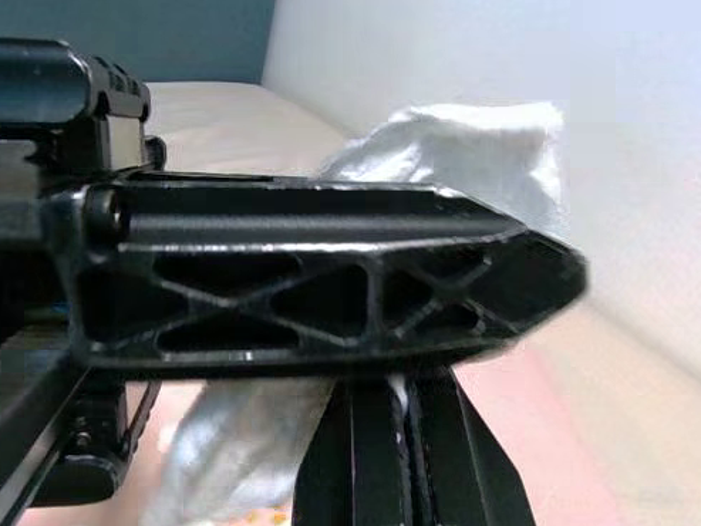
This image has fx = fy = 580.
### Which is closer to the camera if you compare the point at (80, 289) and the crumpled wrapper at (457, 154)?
The point at (80, 289)

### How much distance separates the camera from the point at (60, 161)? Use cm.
8.3 centimetres

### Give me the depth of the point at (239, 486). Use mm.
102 millimetres

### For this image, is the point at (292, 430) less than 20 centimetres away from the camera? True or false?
True

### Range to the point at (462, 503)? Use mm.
67 millimetres

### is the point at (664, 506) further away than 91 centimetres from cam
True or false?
False

